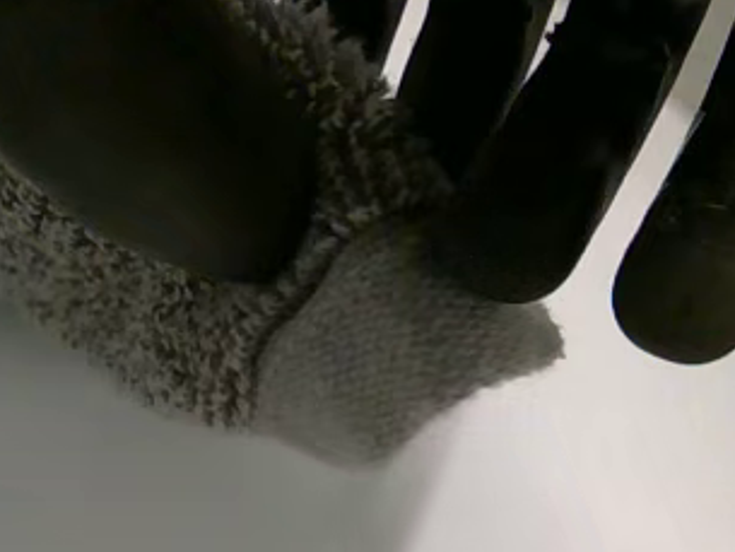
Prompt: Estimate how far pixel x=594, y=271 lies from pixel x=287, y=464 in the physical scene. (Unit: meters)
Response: 0.198 m.

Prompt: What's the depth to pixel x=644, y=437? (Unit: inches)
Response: 12.0 in.

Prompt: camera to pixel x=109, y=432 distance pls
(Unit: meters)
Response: 0.176 m.

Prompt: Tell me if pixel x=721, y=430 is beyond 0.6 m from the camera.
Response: No.

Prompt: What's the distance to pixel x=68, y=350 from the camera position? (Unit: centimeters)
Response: 17.9 cm.

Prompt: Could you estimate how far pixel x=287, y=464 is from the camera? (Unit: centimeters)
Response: 19.8 cm.

